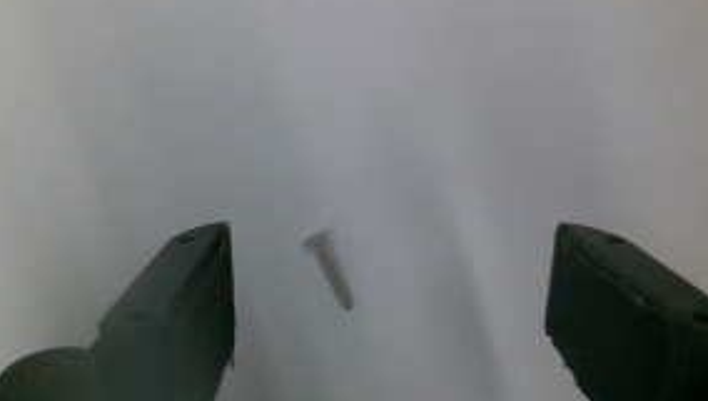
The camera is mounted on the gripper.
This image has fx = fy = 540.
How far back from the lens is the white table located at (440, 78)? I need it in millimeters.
158
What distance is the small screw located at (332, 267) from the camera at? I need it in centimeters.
16.0
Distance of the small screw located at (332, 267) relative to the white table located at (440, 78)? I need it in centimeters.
6.3
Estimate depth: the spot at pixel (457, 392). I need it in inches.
6.3
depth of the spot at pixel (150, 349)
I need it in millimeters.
67
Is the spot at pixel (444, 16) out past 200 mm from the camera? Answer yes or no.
no
